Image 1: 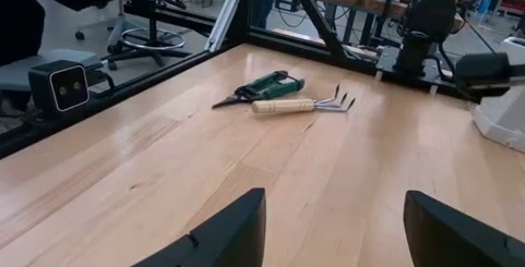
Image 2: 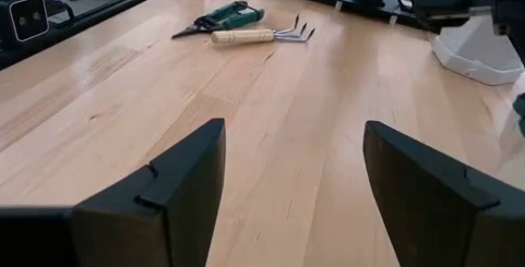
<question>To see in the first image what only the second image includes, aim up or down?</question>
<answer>Down.</answer>
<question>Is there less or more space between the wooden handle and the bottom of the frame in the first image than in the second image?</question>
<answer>Less.</answer>
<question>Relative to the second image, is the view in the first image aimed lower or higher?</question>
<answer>Higher.</answer>
